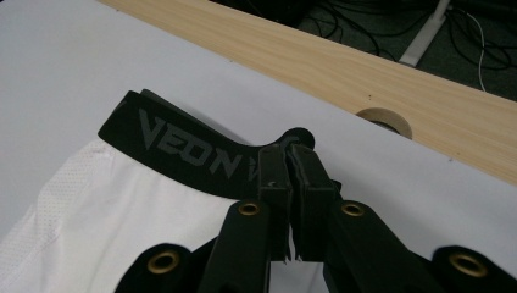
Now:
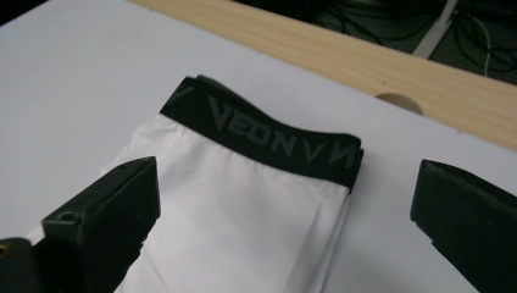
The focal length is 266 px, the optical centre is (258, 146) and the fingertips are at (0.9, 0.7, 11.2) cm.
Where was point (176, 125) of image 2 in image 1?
[105, 146]
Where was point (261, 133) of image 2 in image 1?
[199, 151]
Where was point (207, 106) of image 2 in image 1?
[137, 121]
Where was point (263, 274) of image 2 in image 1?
out of view
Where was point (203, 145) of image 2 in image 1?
[128, 168]
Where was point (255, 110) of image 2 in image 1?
[194, 123]
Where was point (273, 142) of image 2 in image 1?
[213, 162]
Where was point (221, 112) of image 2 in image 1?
[151, 128]
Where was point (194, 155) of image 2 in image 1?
[118, 180]
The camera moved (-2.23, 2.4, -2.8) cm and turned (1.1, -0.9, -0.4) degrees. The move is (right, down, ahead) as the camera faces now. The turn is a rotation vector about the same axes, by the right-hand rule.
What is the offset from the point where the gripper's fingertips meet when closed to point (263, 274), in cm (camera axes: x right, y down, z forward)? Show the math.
In image 1: out of view, so can't triangulate
Depth by eye ≈ 16.3 cm
Right of the camera = (x - centre x) · depth / focal length = (263 - 258) · 16.3 / 266 = 0.3 cm
Down from the camera = (y - centre y) · depth / focal length = (274 - 146) · 16.3 / 266 = 7.8 cm
Offset = (right, down, depth) - fingertips = (0.3, 7.8, 16.3) - (0.9, 0.7, 11.2) = (-0.6, 7.1, 5.1) cm
Between the fingers? no
